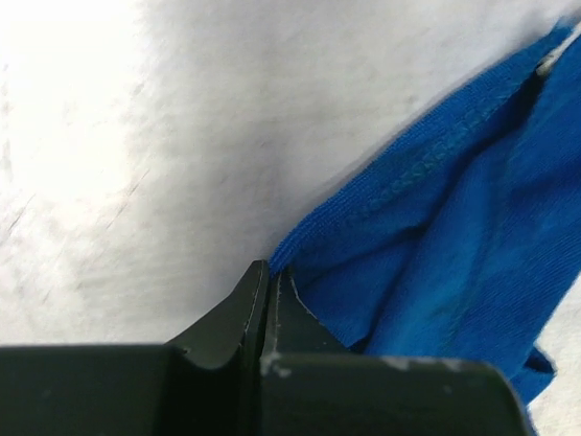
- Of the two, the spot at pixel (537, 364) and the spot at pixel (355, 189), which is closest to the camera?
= spot at pixel (355, 189)
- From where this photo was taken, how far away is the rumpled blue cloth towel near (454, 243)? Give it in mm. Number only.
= 147
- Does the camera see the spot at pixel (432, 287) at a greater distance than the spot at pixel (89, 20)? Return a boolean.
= true
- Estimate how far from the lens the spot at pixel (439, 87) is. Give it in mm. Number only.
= 134
